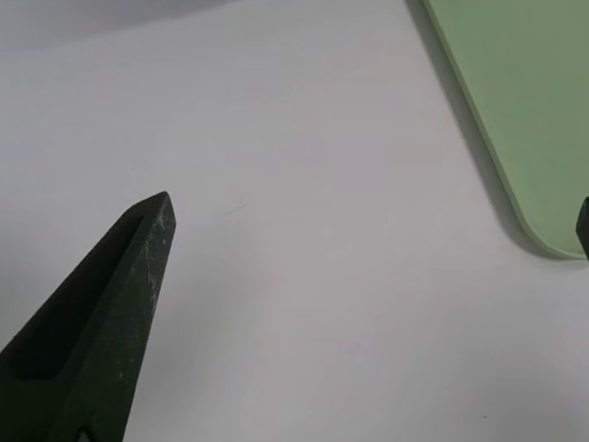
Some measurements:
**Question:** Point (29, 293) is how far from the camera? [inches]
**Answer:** roughly 12 inches

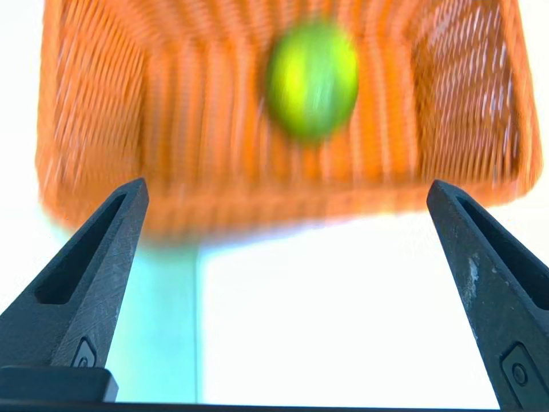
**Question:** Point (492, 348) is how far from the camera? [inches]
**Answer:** roughly 3 inches

